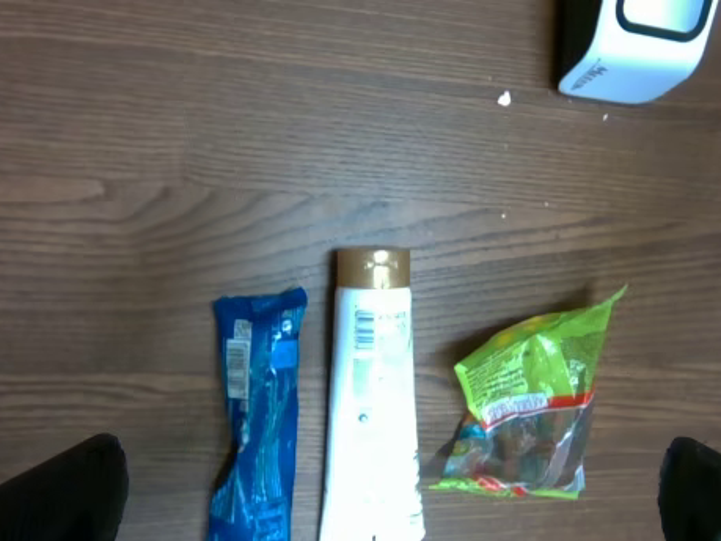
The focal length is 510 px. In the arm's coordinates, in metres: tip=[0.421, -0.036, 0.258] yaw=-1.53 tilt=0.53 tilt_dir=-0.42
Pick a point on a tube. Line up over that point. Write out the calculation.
Tube: pixel (373, 504)
Spot straight below the gripper: (292, 344)
Error right in the image ≈ 0.057 m
Error up in the image ≈ -0.110 m
Image right, in the arm's axes = (cos(yaw), sin(yaw)) = (cos(-1.53), sin(-1.53)) = (0.041, -0.999)
Image up, in the arm's axes = (-sin(yaw), cos(yaw)) = (0.999, 0.041)
Move = error right * image right + error up * image up = 0.057 * (0.041, -0.999) + (-0.110) * (0.999, 0.041) = (-0.108, -0.061) m
Target = tip + move = (0.421, -0.036) + (-0.108, -0.061) = (0.313, -0.097) m
Distance to move = sqrt((-0.108)^2 + (-0.061)^2) = 0.124 m
Lined up before the move (within 0.02 m)? 0.124 >= 0.02, so no
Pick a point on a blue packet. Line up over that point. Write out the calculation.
Blue packet: pixel (256, 320)
Spot straight below the gripper: (292, 344)
Error right in the image ≈ -0.021 m
Error up in the image ≈ 0.016 m
Image right, in the arm's axes = (cos(yaw), sin(yaw)) = (cos(-1.53), sin(-1.53)) = (0.041, -0.999)
Image up, in the arm's axes = (-sin(yaw), cos(yaw)) = (0.999, 0.041)
Move = error right * image right + error up * image up = -0.021 * (0.041, -0.999) + 0.016 * (0.999, 0.041) = (0.015, 0.022) m
Target = tip + move = (0.421, -0.036) + (0.015, 0.022) = (0.436, -0.014) m
Distance to move = sqrt(0.015^2 + 0.022^2) = 0.027 m
Lined up before the move (within 0.02 m)? 0.027 >= 0.02, so no
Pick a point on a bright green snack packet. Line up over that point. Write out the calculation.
Bright green snack packet: pixel (527, 376)
Spot straight below the gripper: (292, 344)
Error right in the image ≈ 0.160 m
Error up in the image ≈ -0.024 m
Image right, in the arm's axes = (cos(yaw), sin(yaw)) = (cos(-1.53), sin(-1.53)) = (0.041, -0.999)
Image up, in the arm's axes = (-sin(yaw), cos(yaw)) = (0.999, 0.041)
Move = error right * image right + error up * image up = 0.160 * (0.041, -0.999) + (-0.024) * (0.999, 0.041) = (-0.017, -0.161) m
Target = tip + move = (0.421, -0.036) + (-0.017, -0.161) = (0.404, -0.197) m
Distance to move = sqrt((-0.017)^2 + (-0.161)^2) = 0.162 m
Lined up before the move (within 0.02 m)? 0.162 >= 0.02, so no
